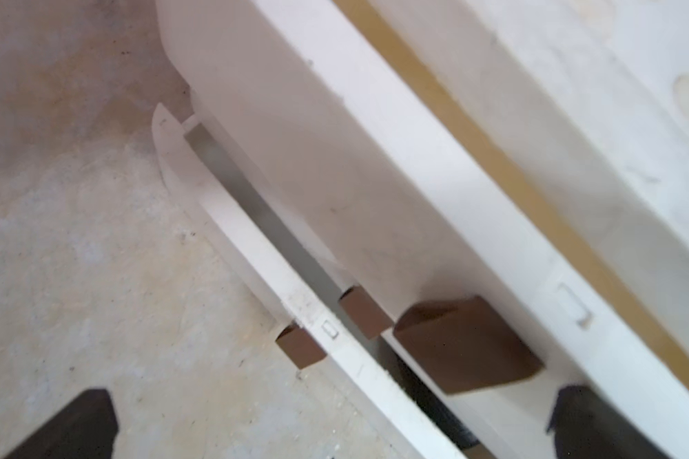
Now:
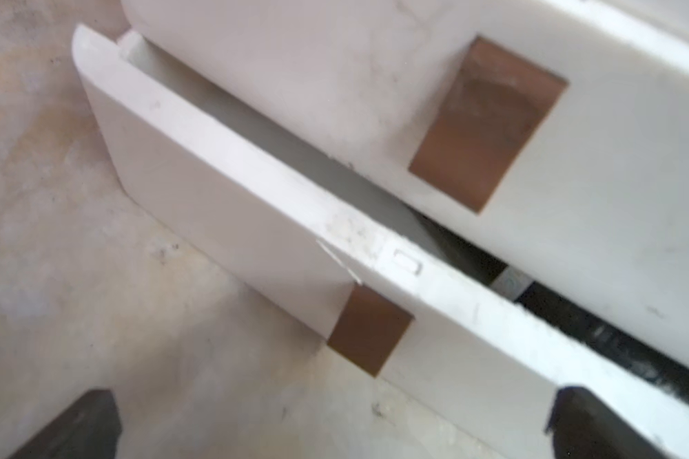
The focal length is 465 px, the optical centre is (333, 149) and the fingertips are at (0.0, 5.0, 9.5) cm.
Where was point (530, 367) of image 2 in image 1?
[378, 407]
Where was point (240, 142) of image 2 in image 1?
[250, 225]
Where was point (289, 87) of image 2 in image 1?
[286, 211]
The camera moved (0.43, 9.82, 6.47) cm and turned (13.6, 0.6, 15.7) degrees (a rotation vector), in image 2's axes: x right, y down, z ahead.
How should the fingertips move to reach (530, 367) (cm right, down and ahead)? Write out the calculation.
In image 1: (378, 407)
Lens distortion: small, but non-square pixels can throw off triangulation
Depth ~ 12.4 cm
Right of the camera ~ 5.3 cm
Down from the camera ~ 5.5 cm
From the fingertips = (right, down, depth) - fingertips = (5.3, 5.5, 12.4) - (0.0, 5.0, 9.5) = (5.3, 0.5, 2.9) cm
Between the fingers? no
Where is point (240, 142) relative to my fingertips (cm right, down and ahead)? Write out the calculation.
In image 1: (250, 225)
Lens distortion: small
Corrected for the turn = (250, 225) rotated by (-13.6, -0.6, -15.7) degrees = (280, 367)
Disparity in y = 367 - 142 = 225 px
Pixels from centre = 367 - 149 = 218 px
Depth = (focal length * move down - pixels from centre * move ahead) / disparity = (465 * 9.82 - 218 * 6.47) / 225 = (4566.3 - 1410.46) / 225 = 3155.84 / 225 = 14.0 cm
Right of the camera = (x - centre x) * depth / focal length = (240 - 333) * 14.0 / 465 = -2.8 cm
Down from the camera = (y - centre y) * depth / focal length = (142 - 149) * 14.0 / 465 = -0.2 cm
From the fingertips = (right, down, depth) - fingertips = (-2.8, -0.2, 14.0) - (0.0, 5.0, 9.5) = (-2.8, -5.2, 4.5) cm
Between the fingers? no
